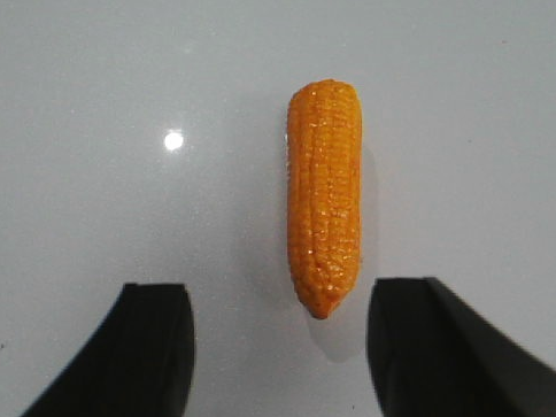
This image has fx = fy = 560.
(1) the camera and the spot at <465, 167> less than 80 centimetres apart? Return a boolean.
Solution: True
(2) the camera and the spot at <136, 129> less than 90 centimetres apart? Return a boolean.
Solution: True
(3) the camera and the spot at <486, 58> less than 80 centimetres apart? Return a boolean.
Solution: True
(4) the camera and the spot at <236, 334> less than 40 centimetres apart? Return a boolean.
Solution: True
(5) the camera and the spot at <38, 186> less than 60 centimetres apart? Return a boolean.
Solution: True
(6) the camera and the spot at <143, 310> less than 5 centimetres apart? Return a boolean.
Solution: False
